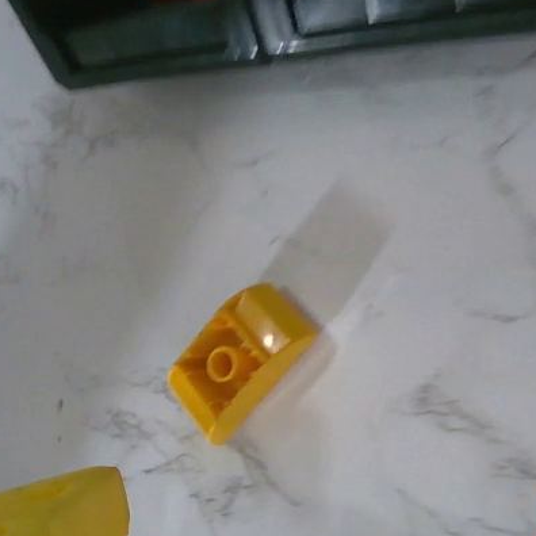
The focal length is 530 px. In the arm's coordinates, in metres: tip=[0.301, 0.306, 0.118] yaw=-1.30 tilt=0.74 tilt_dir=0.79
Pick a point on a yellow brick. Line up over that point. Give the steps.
Yellow brick: pixel (238, 360)
Where the gripper would land: (461, 449)
Offset right in the image ≈ -0.079 m
Offset up in the image ≈ 0.031 m
Image right, in the arm's axes = (cos(yaw), sin(yaw)) = (cos(-1.30), sin(-1.30)) = (0.267, -0.964)
Image up, in the arm's axes = (-sin(yaw), cos(yaw)) = (0.964, 0.267)
Move = offset right * image right + offset up * image up = -0.079 * (0.267, -0.964) + 0.031 * (0.964, 0.267) = (0.009, 0.084) m
Target = tip + move = (0.301, 0.306) + (0.009, 0.084) = (0.310, 0.390) m
Length of the move = sqrt(0.009^2 + 0.084^2) = 0.084 m
Lined up before the move (within 0.02 m)? 0.084 >= 0.02, so no
